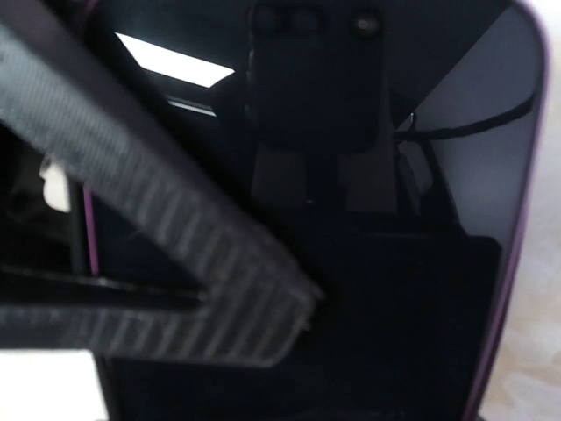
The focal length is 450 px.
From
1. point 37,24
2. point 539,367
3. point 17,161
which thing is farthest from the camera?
point 539,367

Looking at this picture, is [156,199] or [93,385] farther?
[93,385]

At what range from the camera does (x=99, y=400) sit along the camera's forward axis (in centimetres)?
13.0

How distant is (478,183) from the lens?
12.3 cm

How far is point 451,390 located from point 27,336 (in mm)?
108

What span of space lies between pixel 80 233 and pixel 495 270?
0.11 m

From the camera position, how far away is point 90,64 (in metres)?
0.05

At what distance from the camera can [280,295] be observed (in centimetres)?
6.6

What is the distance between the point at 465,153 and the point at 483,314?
47 mm

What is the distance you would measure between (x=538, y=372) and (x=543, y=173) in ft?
0.20

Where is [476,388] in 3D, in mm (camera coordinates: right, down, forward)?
(58, 51, 117)

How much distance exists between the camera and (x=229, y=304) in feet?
0.21

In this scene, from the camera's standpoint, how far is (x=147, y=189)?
5.7 cm

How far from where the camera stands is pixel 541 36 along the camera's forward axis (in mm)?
131

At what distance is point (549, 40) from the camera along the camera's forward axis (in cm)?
13.1

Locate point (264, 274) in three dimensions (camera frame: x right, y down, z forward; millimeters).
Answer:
(-2, 9, 65)

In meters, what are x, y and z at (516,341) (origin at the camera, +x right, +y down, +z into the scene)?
(0.070, 0.038, 0.118)

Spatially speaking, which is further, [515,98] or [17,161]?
[515,98]

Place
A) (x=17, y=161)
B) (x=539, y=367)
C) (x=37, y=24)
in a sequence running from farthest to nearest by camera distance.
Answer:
(x=539, y=367), (x=17, y=161), (x=37, y=24)

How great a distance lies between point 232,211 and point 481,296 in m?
0.09

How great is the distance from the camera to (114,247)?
8.8 centimetres

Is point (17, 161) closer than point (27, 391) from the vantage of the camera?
Yes
